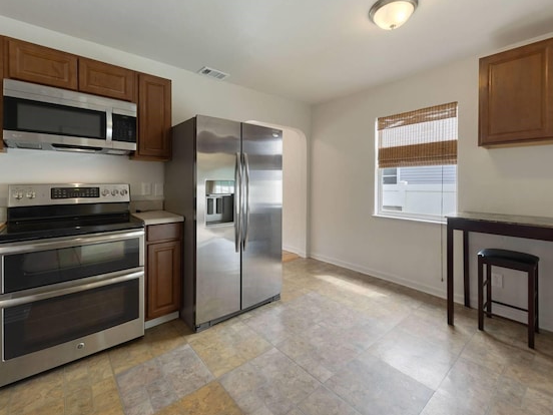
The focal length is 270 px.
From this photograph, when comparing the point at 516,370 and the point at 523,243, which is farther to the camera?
the point at 523,243

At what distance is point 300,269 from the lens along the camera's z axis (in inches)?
158

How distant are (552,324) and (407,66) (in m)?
2.79

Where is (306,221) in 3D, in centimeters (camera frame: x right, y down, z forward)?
(51, 23, 456)

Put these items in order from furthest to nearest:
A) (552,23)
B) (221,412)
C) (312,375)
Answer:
(552,23) > (312,375) > (221,412)

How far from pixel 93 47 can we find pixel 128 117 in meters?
0.79

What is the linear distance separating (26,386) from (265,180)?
7.39 feet

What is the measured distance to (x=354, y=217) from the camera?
383 centimetres

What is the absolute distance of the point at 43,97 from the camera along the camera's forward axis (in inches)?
81.3

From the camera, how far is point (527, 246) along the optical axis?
234cm

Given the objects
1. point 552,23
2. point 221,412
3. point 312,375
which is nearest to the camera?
point 221,412

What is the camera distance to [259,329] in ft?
7.76

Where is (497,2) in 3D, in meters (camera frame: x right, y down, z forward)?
(1.56, -1.44, 1.87)

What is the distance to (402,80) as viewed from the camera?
10.6 feet

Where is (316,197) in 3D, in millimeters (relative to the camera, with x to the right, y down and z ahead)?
(659, -150, 4432)

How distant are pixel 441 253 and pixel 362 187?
1276mm

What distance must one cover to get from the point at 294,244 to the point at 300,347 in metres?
2.98

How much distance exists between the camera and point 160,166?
2924 millimetres

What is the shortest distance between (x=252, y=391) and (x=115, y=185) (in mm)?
2082

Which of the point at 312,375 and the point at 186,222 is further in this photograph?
the point at 186,222

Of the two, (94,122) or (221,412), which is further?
(94,122)

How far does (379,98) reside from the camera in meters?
3.48

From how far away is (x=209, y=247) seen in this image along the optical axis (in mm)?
2397
